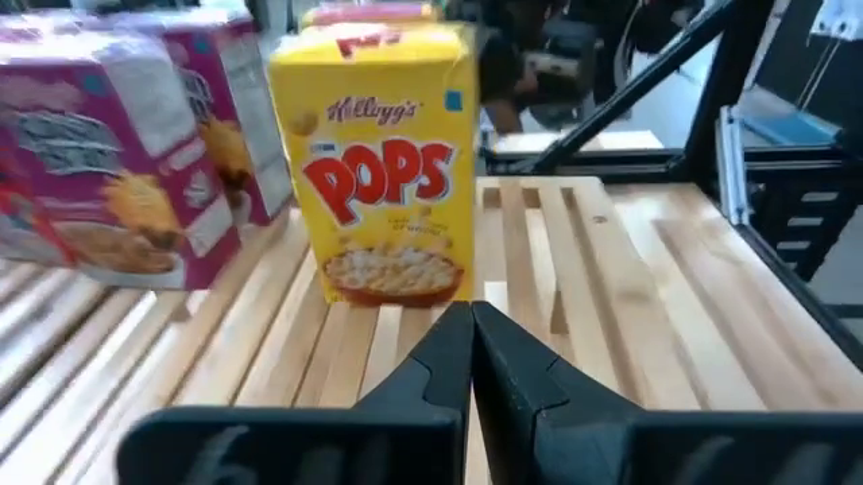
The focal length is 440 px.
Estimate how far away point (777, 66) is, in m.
3.106
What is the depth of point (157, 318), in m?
0.225
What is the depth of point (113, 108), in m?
0.176
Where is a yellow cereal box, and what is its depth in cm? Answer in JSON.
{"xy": [372, 81], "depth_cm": 15.0}
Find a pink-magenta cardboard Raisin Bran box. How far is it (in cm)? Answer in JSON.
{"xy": [109, 154], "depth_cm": 19.0}
